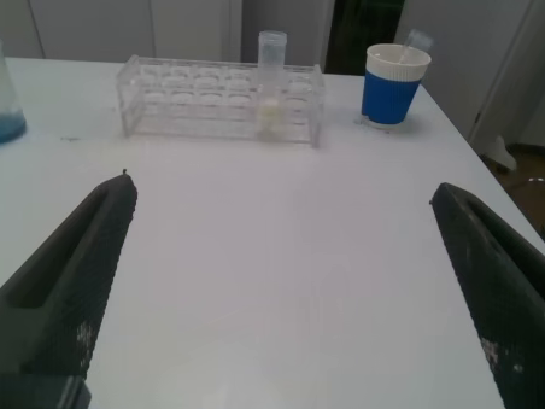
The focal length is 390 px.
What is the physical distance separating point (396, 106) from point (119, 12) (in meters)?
1.11

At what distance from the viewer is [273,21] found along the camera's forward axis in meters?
1.24

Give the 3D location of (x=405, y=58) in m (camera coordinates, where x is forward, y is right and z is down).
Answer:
(0.508, 0.169, -0.186)

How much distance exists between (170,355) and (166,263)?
8.2 centimetres

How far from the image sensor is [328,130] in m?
0.51

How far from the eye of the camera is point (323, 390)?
250 mm

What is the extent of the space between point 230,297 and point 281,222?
9.7 centimetres

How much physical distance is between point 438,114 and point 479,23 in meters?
1.08

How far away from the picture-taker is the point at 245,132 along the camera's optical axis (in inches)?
18.94

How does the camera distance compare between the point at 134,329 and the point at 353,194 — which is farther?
the point at 353,194

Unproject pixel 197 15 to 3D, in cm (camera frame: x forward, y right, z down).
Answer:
(117.5, -22.9, -57.2)

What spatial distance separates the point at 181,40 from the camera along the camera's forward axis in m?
1.26

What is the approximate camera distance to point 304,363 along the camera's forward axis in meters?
0.26

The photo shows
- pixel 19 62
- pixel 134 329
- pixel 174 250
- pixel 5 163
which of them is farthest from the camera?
pixel 19 62

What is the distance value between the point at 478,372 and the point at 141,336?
231mm

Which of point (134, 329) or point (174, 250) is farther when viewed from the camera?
point (174, 250)

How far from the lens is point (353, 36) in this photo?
2629 mm

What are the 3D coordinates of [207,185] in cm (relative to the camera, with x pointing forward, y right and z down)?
(40.5, -6.7, -2.0)

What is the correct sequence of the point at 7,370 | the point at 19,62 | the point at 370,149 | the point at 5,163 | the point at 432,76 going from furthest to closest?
1. the point at 432,76
2. the point at 19,62
3. the point at 370,149
4. the point at 5,163
5. the point at 7,370

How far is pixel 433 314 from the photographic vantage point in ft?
0.99

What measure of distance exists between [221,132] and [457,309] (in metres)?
0.32

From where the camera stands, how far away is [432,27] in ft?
4.70

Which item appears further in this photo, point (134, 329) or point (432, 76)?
point (432, 76)
